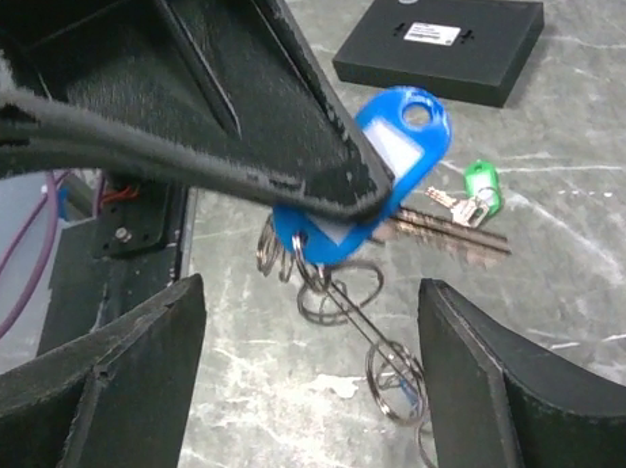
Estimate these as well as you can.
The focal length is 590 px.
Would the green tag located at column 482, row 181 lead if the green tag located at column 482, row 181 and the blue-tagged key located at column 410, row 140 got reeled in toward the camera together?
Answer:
no
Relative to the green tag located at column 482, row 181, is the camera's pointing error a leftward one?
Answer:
yes
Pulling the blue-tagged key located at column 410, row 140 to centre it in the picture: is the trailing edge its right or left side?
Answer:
right
